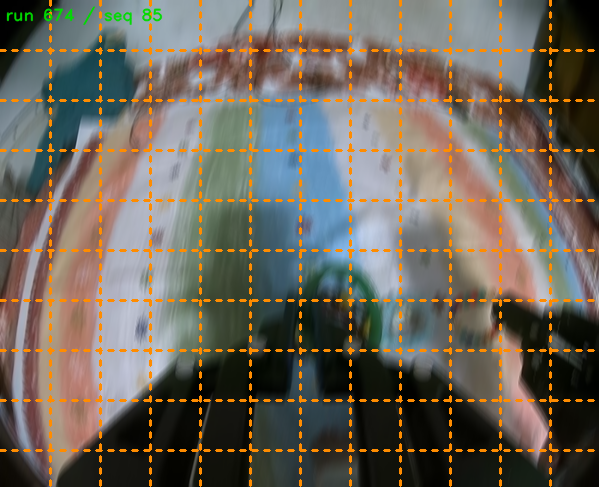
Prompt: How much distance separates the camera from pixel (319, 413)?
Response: approx. 17.3 centimetres

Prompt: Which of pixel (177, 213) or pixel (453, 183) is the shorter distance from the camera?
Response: pixel (177, 213)

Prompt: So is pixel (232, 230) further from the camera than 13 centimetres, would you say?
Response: yes

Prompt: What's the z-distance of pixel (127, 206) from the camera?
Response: approx. 27.1 centimetres

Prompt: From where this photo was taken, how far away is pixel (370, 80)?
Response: approx. 47.9 centimetres

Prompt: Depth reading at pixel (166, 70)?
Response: approx. 46.6 centimetres

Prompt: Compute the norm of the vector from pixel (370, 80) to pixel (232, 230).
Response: approx. 54.7 centimetres

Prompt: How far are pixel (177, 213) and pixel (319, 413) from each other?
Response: approx. 28.4 centimetres

